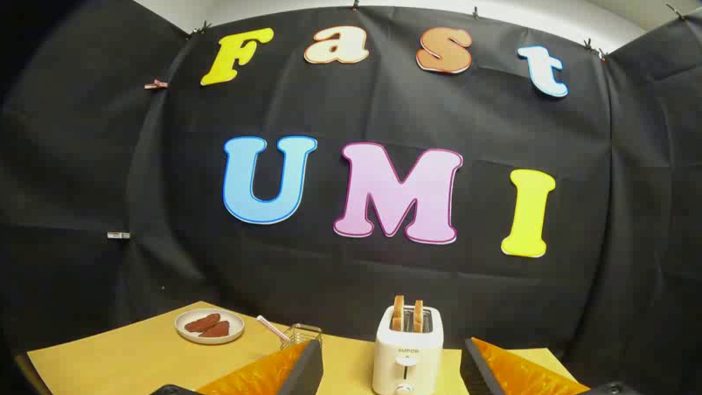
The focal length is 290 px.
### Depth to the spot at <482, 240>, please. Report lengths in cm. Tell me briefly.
The distance from the camera to the spot at <482, 240> is 74.1 centimeters.

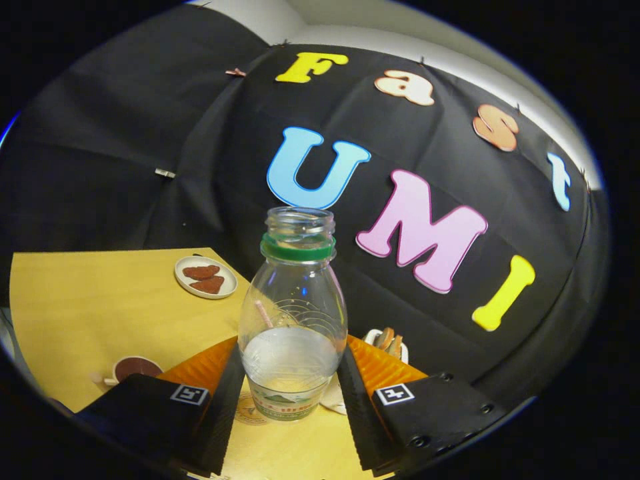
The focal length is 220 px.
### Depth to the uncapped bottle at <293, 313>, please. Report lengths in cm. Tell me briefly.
The distance from the camera to the uncapped bottle at <293, 313> is 9.2 centimeters.

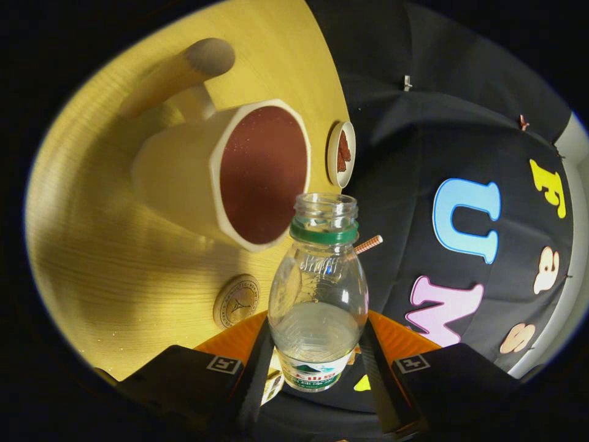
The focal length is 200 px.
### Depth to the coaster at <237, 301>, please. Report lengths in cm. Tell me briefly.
The distance from the camera to the coaster at <237, 301> is 23.2 centimeters.

